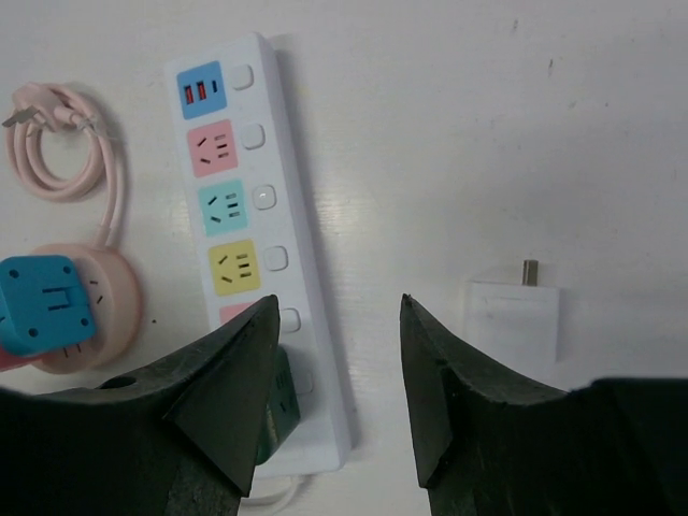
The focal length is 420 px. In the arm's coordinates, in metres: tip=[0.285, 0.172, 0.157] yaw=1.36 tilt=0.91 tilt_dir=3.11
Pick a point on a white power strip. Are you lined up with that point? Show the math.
White power strip: at (247, 212)
Going straight down, the gripper lands at: (395, 286)
Offset right in the picture ≈ -0.095 m
Offset up in the picture ≈ 0.049 m
Picture right, in the arm's axes = (cos(yaw), sin(yaw)) = (cos(1.36), sin(1.36)) = (0.209, 0.978)
Picture up, in the arm's axes = (-sin(yaw), cos(yaw)) = (-0.978, 0.209)
Move = offset right × picture right + offset up × picture up = -0.095 × (0.209, 0.978) + 0.049 × (-0.978, 0.209) = (-0.068, -0.083) m
Goal = tip + move = (0.285, 0.172) + (-0.068, -0.083) = (0.217, 0.089) m
Length of the move = √((-0.068)² + (-0.083)²) = 0.107 m
Lined up (within 0.02 m)? 0.107 ≥ 0.02, so no
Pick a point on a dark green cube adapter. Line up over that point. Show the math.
Dark green cube adapter: at (283, 414)
Going straight down, the gripper lands at: (395, 286)
Offset right in the picture ≈ -0.058 m
Offset up in the picture ≈ -0.074 m
Picture right, in the arm's axes = (cos(yaw), sin(yaw)) = (cos(1.36), sin(1.36)) = (0.209, 0.978)
Picture up, in the arm's axes = (-sin(yaw), cos(yaw)) = (-0.978, 0.209)
Move = offset right × picture right + offset up × picture up = -0.058 × (0.209, 0.978) + (-0.074) × (-0.978, 0.209) = (0.060, -0.072) m
Goal = tip + move = (0.285, 0.172) + (0.060, -0.072) = (0.345, 0.100) m
Length of the move = √(0.060² + (-0.072)²) = 0.094 m
Lined up before the move (within 0.02 m)? 0.094 ≥ 0.02, so no
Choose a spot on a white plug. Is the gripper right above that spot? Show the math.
White plug: at (512, 319)
Going straight down, the gripper lands at: (395, 286)
Offset right in the picture ≈ 0.073 m
Offset up in the picture ≈ -0.018 m
Picture right, in the arm's axes = (cos(yaw), sin(yaw)) = (cos(1.36), sin(1.36)) = (0.209, 0.978)
Picture up, in the arm's axes = (-sin(yaw), cos(yaw)) = (-0.978, 0.209)
Move = offset right × picture right + offset up × picture up = 0.073 × (0.209, 0.978) + (-0.018) × (-0.978, 0.209) = (0.033, 0.068) m
Goal = tip + move = (0.285, 0.172) + (0.033, 0.068) = (0.318, 0.240) m
Length of the move = √(0.033² + 0.068²) = 0.076 m
Lined up (within 0.02 m)? 0.076 ≥ 0.02, so no
